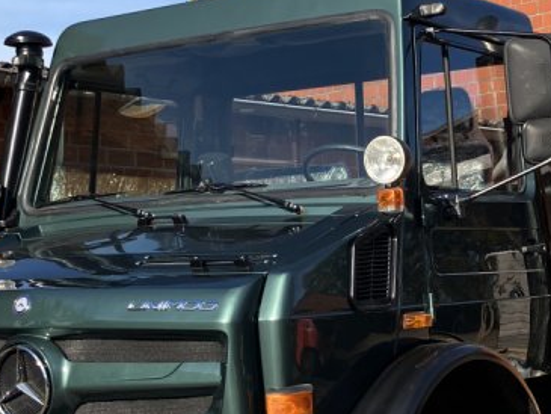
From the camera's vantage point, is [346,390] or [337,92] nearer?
[346,390]

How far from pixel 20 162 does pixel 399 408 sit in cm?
220

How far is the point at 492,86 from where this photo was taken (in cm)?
512

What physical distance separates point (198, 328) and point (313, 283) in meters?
0.40

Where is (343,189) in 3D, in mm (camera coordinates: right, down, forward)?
(239, -61, 4572)

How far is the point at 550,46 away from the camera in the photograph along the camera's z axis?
459 centimetres

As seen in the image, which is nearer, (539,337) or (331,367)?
(331,367)

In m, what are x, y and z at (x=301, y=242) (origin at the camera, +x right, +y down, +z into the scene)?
(0.08, 0.11, 4.10)

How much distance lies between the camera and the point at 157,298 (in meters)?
3.86

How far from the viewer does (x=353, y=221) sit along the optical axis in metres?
4.30

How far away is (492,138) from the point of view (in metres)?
5.09

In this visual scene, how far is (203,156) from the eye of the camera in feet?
16.3

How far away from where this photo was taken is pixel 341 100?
188 inches

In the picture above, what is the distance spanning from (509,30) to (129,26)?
1539 mm

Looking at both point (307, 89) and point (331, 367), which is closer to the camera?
point (331, 367)

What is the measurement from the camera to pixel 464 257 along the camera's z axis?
4825mm

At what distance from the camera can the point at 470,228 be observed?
16.0 feet

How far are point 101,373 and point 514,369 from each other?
1.54m

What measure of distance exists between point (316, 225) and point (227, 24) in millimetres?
1124

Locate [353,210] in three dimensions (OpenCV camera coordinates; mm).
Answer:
(268, 13, 4430)

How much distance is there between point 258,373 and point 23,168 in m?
2.00
